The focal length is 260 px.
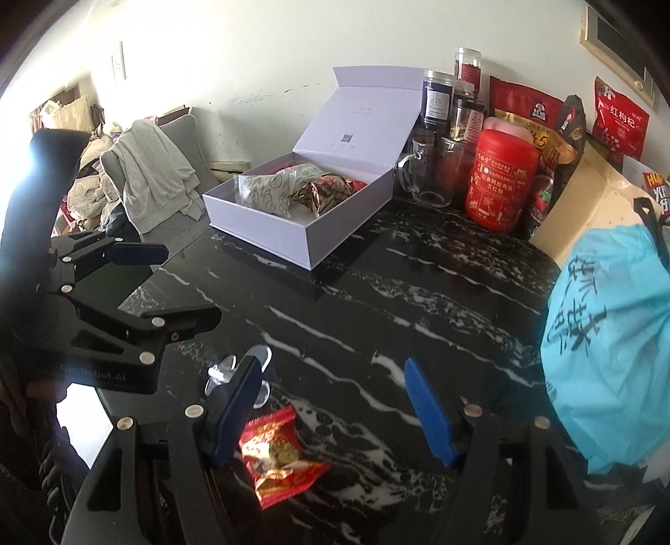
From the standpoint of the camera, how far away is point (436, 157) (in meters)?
0.352

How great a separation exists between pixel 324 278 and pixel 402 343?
0.377 feet

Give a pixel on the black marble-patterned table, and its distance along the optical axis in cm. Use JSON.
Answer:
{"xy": [377, 293], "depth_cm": 27.2}

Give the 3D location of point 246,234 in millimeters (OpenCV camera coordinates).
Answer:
(-122, -76, 341)

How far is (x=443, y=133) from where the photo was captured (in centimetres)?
37.3

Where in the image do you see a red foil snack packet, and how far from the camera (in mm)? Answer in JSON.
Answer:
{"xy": [280, 457], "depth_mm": 143}

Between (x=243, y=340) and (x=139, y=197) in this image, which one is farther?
(x=139, y=197)

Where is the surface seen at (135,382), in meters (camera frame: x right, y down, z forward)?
(-0.083, 0.039, 0.080)

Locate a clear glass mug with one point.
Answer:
(431, 176)

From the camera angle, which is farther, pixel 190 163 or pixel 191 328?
pixel 190 163

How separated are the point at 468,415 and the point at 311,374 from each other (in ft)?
0.520

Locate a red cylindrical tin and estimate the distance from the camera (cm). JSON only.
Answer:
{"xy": [500, 184], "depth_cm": 29.3}

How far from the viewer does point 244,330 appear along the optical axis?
0.246 m

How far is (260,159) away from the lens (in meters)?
0.869

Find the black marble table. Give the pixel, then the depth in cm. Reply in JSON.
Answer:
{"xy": [377, 268], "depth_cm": 29.9}

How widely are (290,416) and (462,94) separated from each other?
0.544m

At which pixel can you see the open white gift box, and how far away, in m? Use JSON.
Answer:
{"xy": [319, 222], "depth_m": 0.275}

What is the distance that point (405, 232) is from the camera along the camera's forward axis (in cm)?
34.9

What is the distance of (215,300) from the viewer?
27.5 centimetres

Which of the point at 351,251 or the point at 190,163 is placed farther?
the point at 190,163

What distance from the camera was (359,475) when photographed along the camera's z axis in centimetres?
15.1

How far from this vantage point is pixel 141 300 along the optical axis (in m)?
0.282

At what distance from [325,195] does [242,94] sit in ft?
2.433
